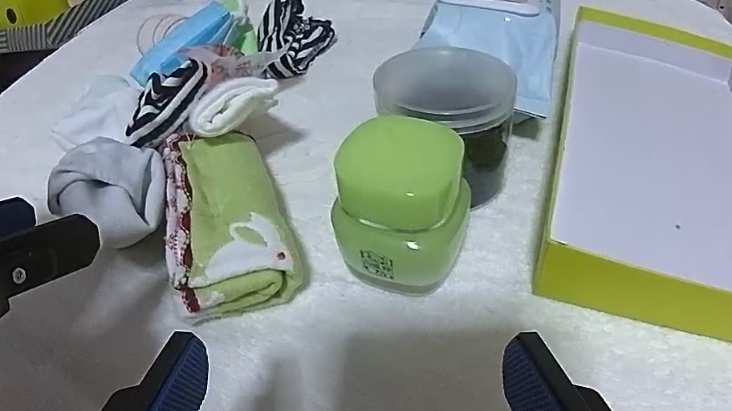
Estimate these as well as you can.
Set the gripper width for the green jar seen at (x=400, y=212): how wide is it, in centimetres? Maybe 5.3 centimetres.
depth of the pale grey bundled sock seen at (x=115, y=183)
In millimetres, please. About 200 millimetres from the camera.
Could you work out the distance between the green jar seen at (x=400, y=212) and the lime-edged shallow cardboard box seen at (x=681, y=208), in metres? My estimate is 0.167 metres.
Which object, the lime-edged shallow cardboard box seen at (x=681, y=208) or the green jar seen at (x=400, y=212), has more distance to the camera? My answer is the lime-edged shallow cardboard box.
